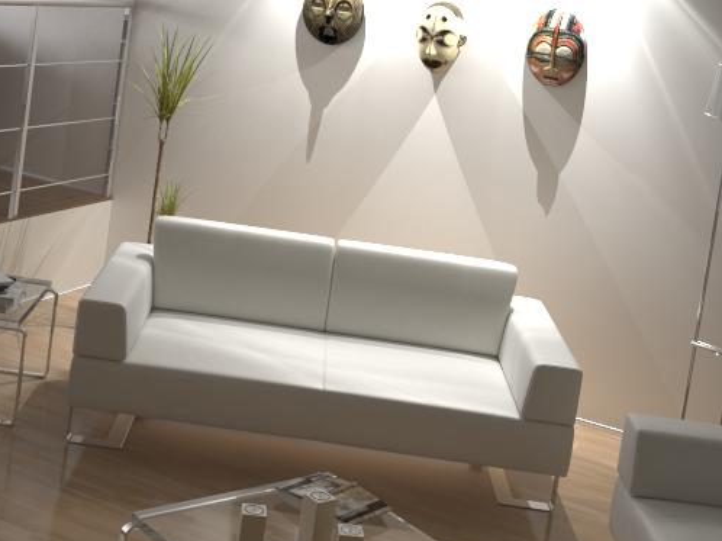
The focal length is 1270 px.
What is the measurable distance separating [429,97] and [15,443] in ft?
7.85

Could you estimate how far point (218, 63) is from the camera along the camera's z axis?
20.4 feet

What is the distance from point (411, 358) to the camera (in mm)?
4943

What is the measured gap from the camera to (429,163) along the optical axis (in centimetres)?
587

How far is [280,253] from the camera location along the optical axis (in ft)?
16.7

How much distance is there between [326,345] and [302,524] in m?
1.41

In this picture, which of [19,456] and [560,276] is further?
[560,276]

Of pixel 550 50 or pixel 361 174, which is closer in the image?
pixel 550 50

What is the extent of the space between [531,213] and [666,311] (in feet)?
2.28

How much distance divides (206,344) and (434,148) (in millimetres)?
1649

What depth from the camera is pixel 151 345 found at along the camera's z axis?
4.66 m

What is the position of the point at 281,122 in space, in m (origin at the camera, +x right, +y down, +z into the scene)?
(-0.38, -0.71, 6.14)

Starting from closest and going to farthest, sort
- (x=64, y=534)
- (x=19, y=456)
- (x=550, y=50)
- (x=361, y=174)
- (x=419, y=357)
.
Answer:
1. (x=64, y=534)
2. (x=19, y=456)
3. (x=419, y=357)
4. (x=550, y=50)
5. (x=361, y=174)

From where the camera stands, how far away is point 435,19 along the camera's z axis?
221 inches

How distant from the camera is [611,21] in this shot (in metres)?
5.42

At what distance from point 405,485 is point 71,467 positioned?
1204 millimetres

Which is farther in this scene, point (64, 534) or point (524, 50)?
point (524, 50)

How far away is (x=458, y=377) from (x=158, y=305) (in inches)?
47.6

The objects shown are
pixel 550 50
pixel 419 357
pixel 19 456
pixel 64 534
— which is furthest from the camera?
pixel 550 50

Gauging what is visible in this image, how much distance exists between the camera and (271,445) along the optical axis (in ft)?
16.4

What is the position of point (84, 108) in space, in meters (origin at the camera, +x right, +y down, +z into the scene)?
(-1.45, -0.85, 6.59)

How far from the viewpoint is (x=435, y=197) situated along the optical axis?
232 inches

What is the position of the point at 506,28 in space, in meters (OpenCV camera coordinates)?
(0.65, -1.07, 5.61)
